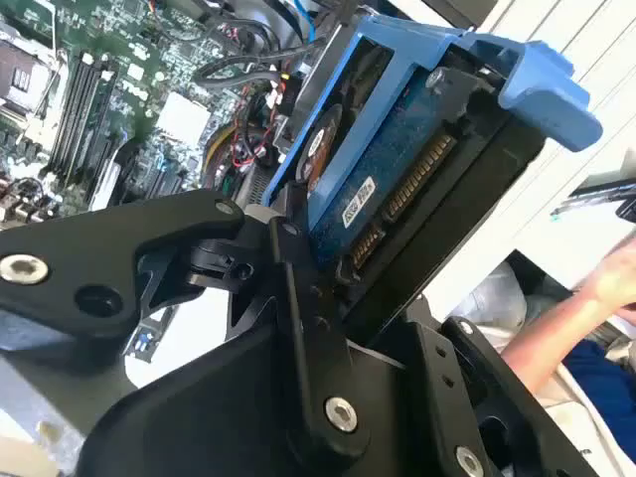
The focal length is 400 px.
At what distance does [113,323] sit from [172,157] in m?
0.414

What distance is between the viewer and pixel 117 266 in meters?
0.073

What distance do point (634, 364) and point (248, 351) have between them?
98.3 cm

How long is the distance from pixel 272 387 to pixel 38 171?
0.498 metres

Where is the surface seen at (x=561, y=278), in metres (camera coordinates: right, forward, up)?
(0.438, 0.697, -0.075)

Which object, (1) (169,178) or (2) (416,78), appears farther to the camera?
(1) (169,178)

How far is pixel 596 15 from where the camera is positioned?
386 millimetres

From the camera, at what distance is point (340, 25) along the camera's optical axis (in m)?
0.261

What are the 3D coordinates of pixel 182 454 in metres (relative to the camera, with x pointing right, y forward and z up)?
(-0.019, 0.055, -0.031)

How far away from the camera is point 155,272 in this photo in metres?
0.097

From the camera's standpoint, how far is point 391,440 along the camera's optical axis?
7.6 cm

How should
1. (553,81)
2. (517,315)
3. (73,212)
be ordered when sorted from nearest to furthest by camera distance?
(553,81)
(73,212)
(517,315)

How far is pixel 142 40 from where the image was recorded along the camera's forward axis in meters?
0.383

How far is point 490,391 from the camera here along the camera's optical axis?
0.102 m

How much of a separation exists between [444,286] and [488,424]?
48.8 cm

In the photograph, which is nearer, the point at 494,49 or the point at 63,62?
the point at 494,49

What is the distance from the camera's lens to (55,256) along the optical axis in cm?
6.8

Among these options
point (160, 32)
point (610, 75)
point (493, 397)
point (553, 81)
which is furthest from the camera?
point (610, 75)

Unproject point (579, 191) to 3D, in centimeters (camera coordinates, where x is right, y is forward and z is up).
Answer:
(37.2, 55.1, 6.4)

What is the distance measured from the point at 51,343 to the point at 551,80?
10.3 cm

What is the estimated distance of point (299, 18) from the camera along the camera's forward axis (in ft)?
0.952

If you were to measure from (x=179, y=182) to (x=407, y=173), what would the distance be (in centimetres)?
39.7

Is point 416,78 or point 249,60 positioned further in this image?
point 249,60
